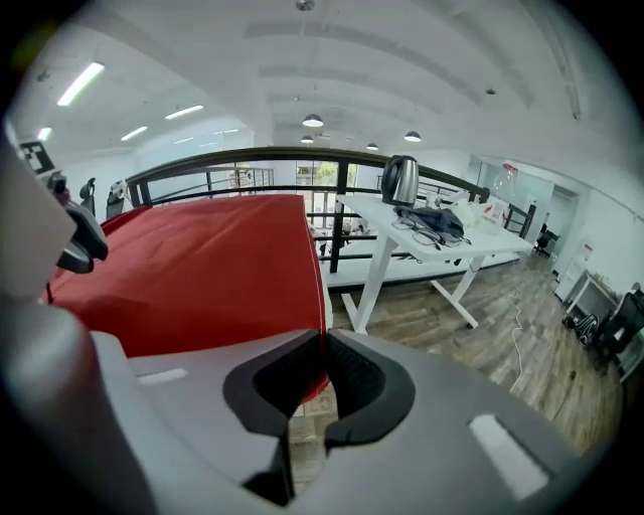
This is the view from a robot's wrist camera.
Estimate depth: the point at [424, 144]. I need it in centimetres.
Approx. 456 centimetres.
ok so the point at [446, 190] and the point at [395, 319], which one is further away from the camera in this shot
The point at [446, 190].
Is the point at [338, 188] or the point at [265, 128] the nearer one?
The point at [338, 188].
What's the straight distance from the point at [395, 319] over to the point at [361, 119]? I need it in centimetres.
Approx. 717 centimetres.
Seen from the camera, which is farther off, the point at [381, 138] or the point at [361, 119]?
The point at [381, 138].
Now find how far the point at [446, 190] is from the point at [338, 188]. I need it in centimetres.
Approx. 557 centimetres.
